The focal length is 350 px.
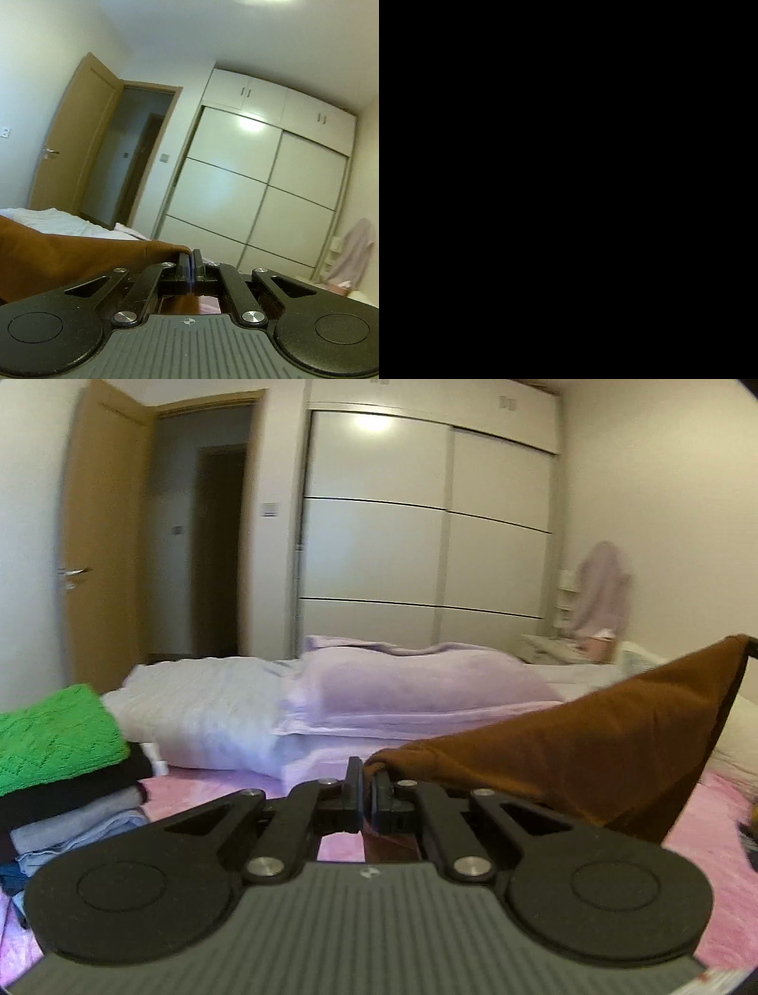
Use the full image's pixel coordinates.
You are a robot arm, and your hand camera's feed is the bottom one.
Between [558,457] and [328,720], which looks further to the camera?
[558,457]

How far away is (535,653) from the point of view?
2133 millimetres

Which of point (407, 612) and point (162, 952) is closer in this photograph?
point (162, 952)

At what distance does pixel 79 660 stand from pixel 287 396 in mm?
2068

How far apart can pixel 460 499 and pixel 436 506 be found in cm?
18.1

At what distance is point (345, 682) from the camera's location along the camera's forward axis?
30.19 inches

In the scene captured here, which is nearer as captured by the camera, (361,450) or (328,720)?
(328,720)

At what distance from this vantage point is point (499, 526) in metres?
2.127

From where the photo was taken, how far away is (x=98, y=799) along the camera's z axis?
0.392m

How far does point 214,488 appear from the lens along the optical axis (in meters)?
2.147

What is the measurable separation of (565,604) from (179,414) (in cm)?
319.7

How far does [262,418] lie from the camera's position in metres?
1.738

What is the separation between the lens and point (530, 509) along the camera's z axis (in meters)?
2.089

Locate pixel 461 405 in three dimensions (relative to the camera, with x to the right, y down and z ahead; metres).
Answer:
(0.618, -1.925, 1.796)

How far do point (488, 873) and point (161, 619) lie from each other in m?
2.983

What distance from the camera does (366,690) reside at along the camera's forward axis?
761 millimetres

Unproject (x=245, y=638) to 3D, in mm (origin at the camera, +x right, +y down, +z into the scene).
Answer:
(-844, -323, 2252)
